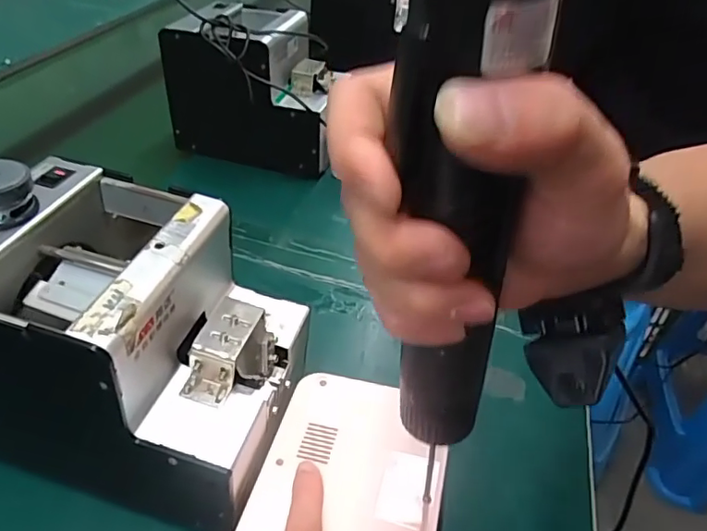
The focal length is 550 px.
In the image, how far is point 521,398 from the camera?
0.42 meters

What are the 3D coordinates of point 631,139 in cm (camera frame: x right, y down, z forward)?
(42.0, -19.1, 85.0)

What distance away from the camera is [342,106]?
0.569ft

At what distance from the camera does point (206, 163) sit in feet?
2.11

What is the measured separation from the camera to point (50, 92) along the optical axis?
880 mm

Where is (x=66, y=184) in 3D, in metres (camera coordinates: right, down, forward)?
(-0.167, -0.047, 0.315)

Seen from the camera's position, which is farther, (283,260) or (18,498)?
(283,260)

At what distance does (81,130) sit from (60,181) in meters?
0.41

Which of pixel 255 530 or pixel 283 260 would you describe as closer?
pixel 255 530

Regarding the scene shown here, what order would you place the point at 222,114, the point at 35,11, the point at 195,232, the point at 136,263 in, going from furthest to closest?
the point at 35,11
the point at 222,114
the point at 195,232
the point at 136,263

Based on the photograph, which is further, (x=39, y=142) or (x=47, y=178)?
(x=39, y=142)

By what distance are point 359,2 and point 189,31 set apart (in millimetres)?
330

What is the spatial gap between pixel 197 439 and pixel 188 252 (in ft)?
0.32

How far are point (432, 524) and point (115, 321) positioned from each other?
0.19 meters

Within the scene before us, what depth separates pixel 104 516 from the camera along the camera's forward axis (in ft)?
1.04

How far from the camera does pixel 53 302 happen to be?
28.0 centimetres

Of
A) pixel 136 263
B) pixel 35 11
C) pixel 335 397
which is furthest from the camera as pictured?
pixel 35 11

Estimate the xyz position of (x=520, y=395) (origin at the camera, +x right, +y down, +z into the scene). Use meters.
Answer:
(0.125, 0.097, 0.420)

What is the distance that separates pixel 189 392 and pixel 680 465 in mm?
1170

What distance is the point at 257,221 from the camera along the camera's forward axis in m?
0.56

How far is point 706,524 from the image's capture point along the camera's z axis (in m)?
1.19

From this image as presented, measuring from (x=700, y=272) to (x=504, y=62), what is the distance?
0.26m

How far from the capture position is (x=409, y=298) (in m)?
0.18
